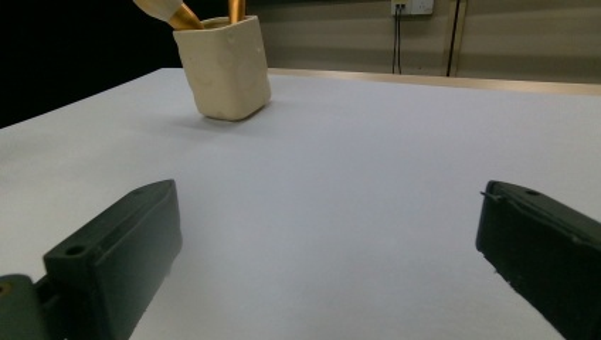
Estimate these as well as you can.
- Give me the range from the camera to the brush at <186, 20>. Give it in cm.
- 34.2 centimetres
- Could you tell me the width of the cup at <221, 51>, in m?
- 0.095 metres
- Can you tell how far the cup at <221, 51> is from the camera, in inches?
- 12.9 inches
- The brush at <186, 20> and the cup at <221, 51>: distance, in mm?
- 62 millimetres
